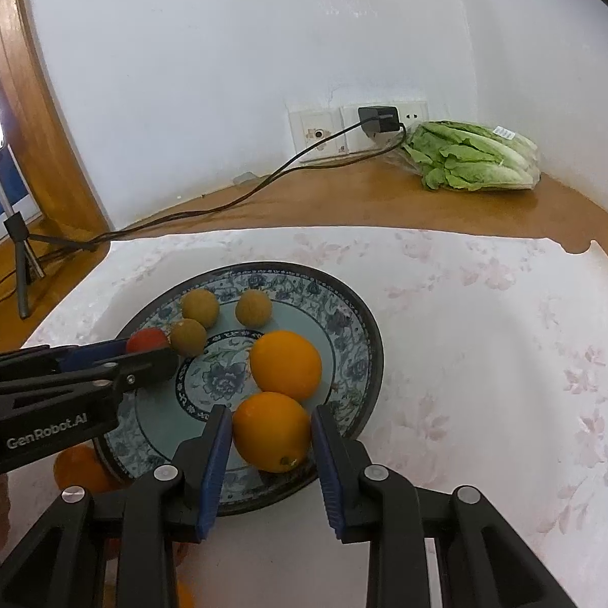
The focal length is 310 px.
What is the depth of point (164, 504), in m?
0.07
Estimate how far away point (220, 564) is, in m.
0.11
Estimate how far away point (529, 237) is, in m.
0.22
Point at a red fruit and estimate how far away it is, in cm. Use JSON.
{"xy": [144, 340], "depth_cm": 17.5}
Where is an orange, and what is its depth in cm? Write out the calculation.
Position in the image: (285, 365)
Edge pixels: (249, 353), (321, 373)
Apparent size = √((321 - 249)² + (373 - 353)²) = 75 px
Physical size ≈ 3.6 cm
Depth = focal length · physical size / apparent size = 310 · 3.6 / 75 = 14.9 cm
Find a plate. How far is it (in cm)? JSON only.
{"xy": [313, 306], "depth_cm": 19.9}
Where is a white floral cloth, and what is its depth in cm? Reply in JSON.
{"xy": [527, 383], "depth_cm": 12.7}
